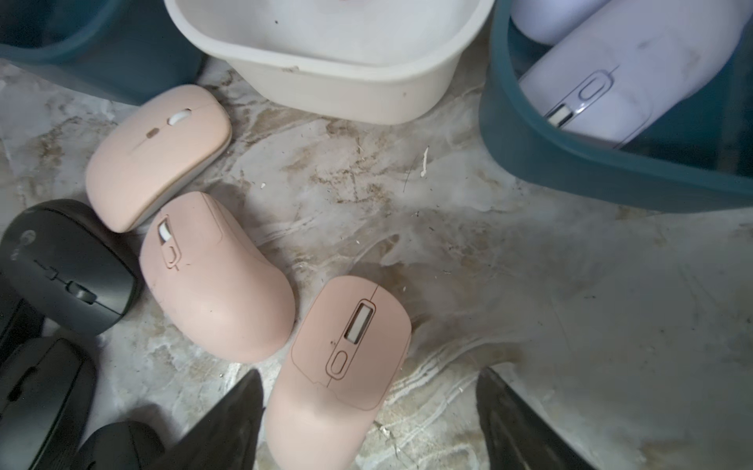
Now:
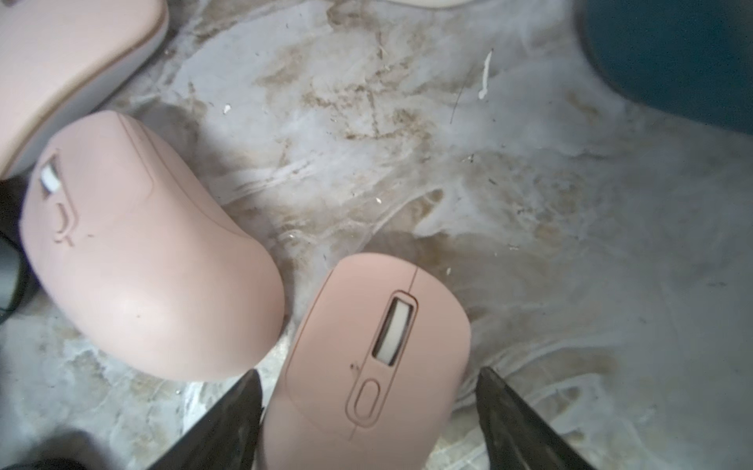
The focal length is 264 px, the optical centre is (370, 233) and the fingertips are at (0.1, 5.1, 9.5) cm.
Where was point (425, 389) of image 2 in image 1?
[378, 359]
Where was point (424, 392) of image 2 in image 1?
[377, 361]
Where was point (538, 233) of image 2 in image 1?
[463, 262]
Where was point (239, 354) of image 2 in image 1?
[265, 341]
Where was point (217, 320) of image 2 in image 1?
[254, 316]
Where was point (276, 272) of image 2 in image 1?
[290, 290]
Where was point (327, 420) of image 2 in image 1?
[314, 375]
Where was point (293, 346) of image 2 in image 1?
[298, 332]
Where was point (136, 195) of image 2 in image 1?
[212, 241]
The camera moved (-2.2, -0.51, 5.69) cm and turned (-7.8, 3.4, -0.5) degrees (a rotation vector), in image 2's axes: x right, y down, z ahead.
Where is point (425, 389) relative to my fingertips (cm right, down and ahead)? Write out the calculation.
Same point in image 1: (378, 359)
Lens distortion: small
With the camera's turn undone = (378, 359) rotated by (7.8, -3.4, 0.5) degrees = (361, 317)
Shift in y = 317 - 389 = -72 px
Pixels from centre = 317 - 233 = 84 px
Depth = (focal length · move down - pixels from centre · move ahead) / shift = (264 · (-0.51) - 84 · 5.69) / (-72) = (-134.64 - 477.96) / (-72) = -612.6 / (-72) = 8.5 cm
Right of the camera ≈ 1.8 cm
Down from the camera ≈ 4.7 cm
From the fingertips = (right, down, depth) - fingertips = (1.8, 4.7, 8.5) - (0.1, 5.1, 9.5) = (1.7, -0.4, -1.0) cm
Between the fingers? yes
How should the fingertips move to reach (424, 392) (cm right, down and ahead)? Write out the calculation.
Same point in image 1: (377, 361)
Lens distortion: small
With the camera's turn undone = (377, 361) rotated by (7.8, -3.4, 0.5) degrees = (360, 319)
Shift in y = 319 - 392 = -73 px
Pixels from centre = 319 - 233 = 86 px
Depth = (focal length · move down - pixels from centre · move ahead) / shift = (264 · (-0.51) - 86 · 5.69) / (-73) = (-134.64 - 489.34) / (-73) = -623.98 / (-73) = 8.5 cm
Right of the camera ≈ 1.7 cm
Down from the camera ≈ 4.8 cm
From the fingertips = (right, down, depth) - fingertips = (1.7, 4.8, 8.5) - (0.1, 5.1, 9.5) = (1.6, -0.3, -1.0) cm
Between the fingers? yes
